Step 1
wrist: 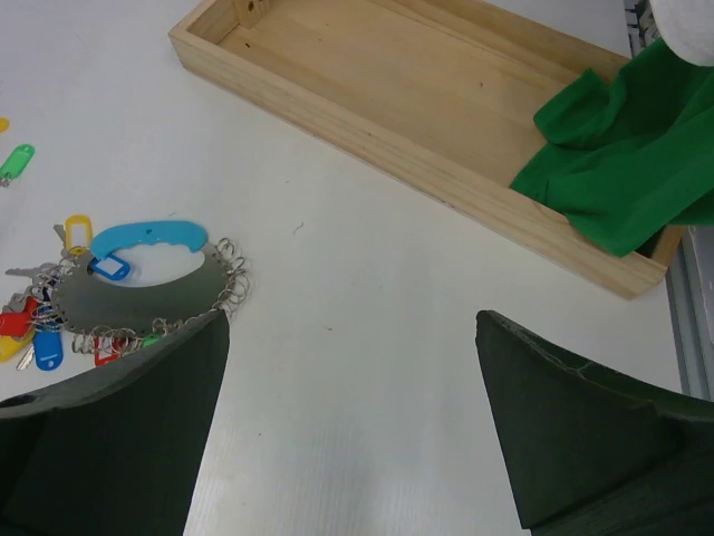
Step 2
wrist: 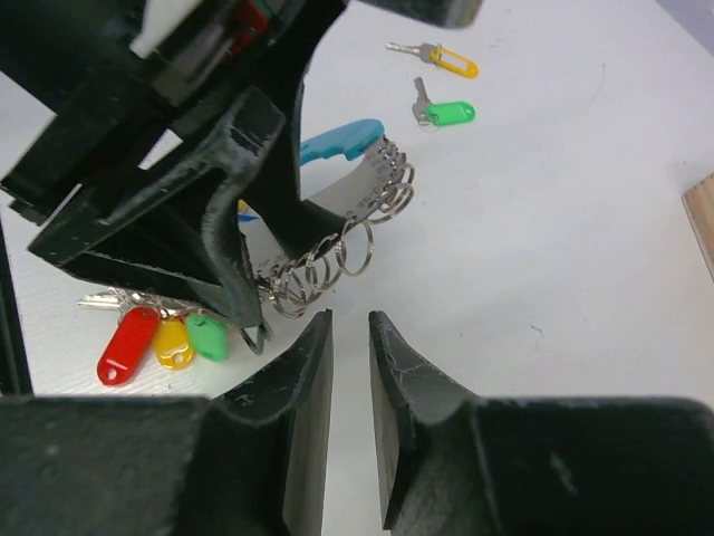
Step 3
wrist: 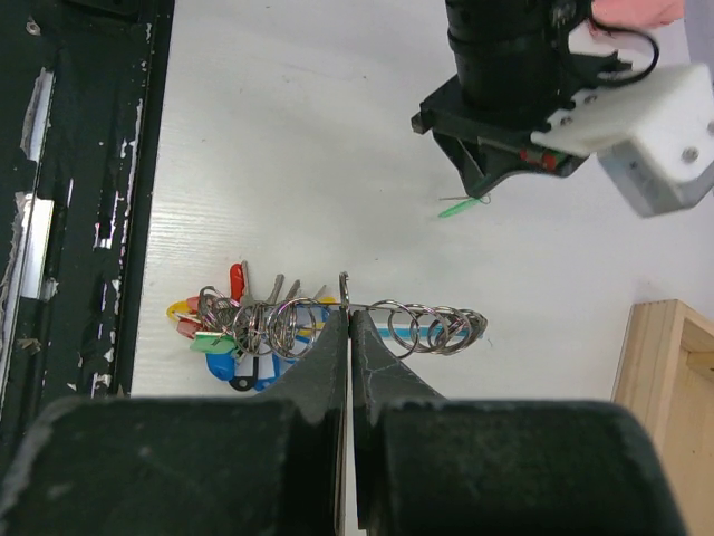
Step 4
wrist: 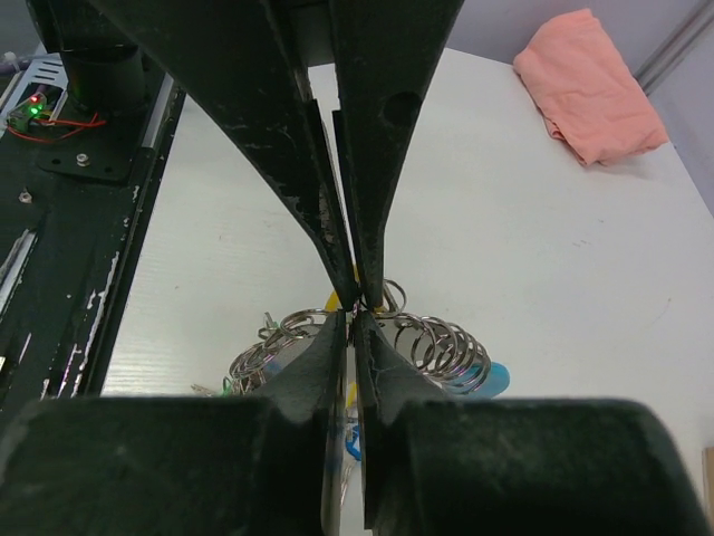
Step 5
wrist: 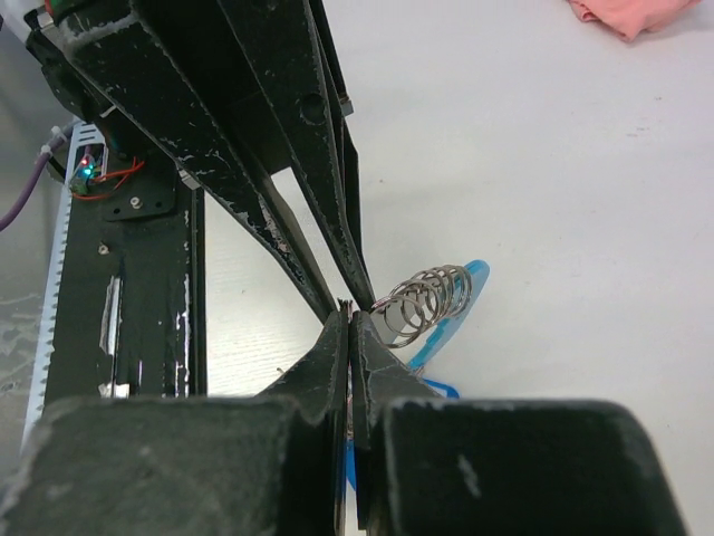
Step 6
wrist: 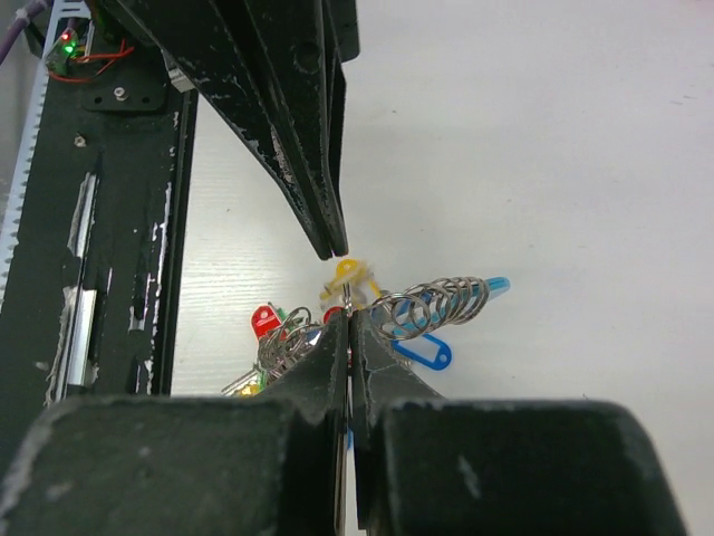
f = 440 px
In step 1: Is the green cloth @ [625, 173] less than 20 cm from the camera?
No

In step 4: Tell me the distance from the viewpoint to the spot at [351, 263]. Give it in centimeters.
Looks like 12.5 cm.

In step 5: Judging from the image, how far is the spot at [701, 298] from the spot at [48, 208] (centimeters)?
About 60.7 cm apart.

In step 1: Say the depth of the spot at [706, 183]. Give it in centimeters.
About 27.1 cm from the camera.

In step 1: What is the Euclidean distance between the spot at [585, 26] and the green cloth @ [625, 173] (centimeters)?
Looks like 31.5 cm.

